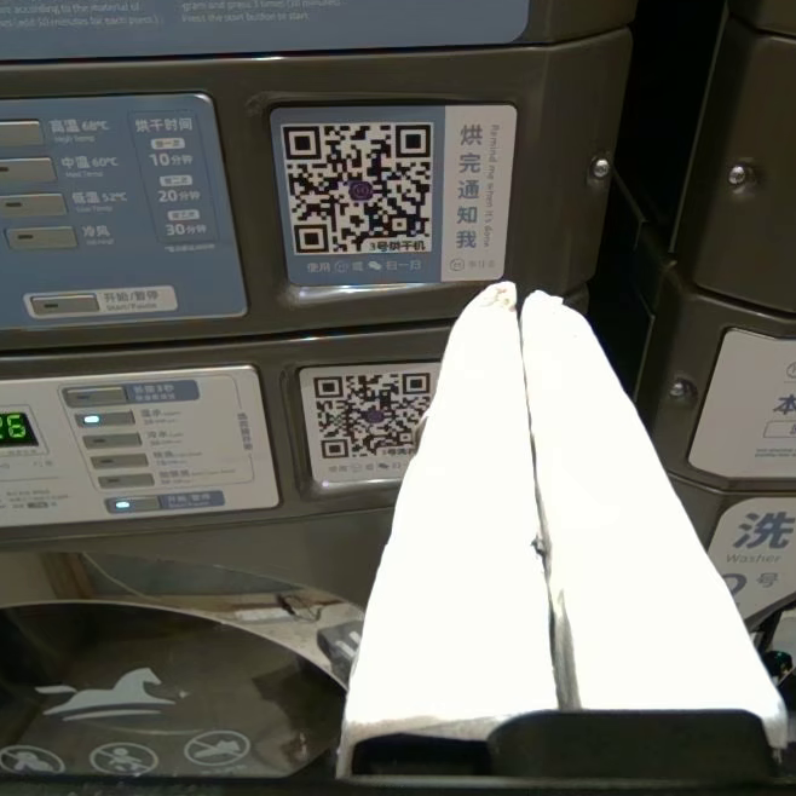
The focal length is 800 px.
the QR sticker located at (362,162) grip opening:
6.3 centimetres.
